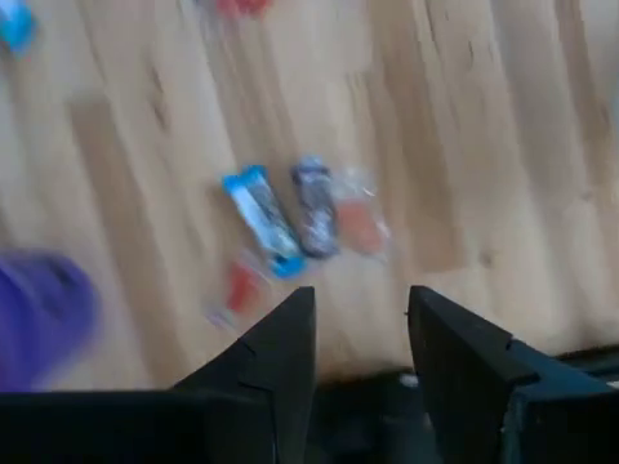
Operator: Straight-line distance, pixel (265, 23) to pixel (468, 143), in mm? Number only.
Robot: 186
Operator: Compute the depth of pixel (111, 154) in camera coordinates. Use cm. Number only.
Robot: 36
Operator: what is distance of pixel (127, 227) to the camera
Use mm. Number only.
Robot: 370
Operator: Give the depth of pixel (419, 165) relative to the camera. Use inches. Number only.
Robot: 13
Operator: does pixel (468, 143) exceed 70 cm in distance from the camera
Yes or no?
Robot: No.
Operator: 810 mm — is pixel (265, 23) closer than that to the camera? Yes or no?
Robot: Yes.
